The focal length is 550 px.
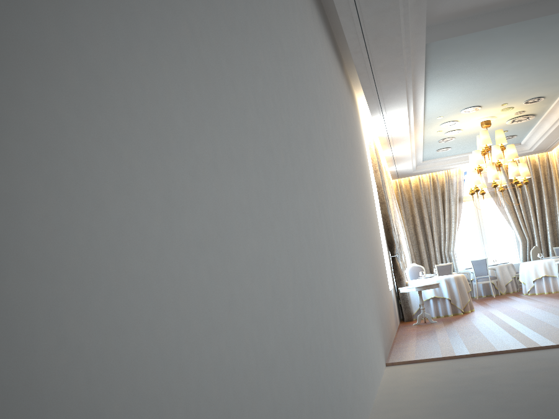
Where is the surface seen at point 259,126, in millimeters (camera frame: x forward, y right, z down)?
(2634, -97, -398)

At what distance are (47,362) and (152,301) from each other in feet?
1.31

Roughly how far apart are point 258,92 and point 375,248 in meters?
6.10

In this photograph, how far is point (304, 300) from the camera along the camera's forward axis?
294 centimetres

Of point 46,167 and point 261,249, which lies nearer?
point 46,167

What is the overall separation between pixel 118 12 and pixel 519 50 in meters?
8.78

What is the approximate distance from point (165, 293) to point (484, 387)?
4.53m

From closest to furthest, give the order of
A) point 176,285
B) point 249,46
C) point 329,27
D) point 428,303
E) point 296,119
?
point 176,285, point 249,46, point 296,119, point 329,27, point 428,303

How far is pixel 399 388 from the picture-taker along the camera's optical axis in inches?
218

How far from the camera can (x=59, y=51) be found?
1.12m

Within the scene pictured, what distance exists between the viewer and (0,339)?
0.84 meters

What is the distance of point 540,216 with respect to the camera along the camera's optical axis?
1692cm

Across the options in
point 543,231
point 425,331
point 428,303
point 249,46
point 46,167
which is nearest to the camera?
point 46,167

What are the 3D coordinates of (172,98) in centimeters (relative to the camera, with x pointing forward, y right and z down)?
(165, -32, -33)

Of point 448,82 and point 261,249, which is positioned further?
point 448,82

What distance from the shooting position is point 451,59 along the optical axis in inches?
346

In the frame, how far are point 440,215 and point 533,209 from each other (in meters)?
2.82

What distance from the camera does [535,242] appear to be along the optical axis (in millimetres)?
16999

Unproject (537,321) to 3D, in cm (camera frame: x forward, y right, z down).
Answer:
(878, 416, 180)

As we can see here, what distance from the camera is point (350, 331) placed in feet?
14.4

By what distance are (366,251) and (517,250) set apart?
39.9 feet

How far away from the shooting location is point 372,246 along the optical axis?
8.09 m

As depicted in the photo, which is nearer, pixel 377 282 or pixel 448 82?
pixel 377 282
